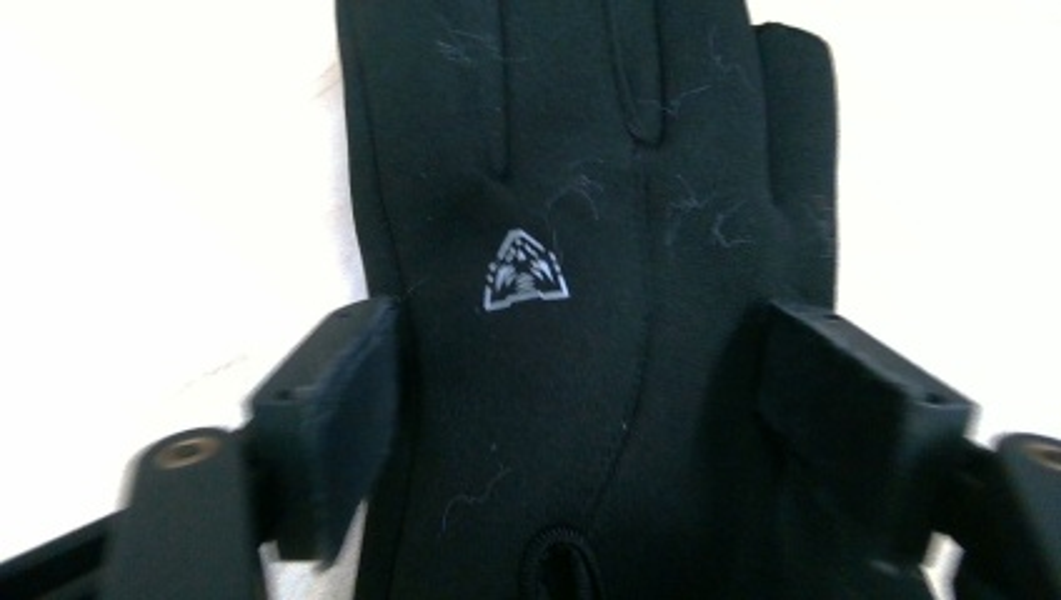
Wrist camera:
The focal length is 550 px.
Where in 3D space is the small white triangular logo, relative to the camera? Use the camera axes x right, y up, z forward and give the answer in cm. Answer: (-0.1, 0.5, 9.2)
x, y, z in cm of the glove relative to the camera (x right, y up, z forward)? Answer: (1.0, 0.8, 9.3)
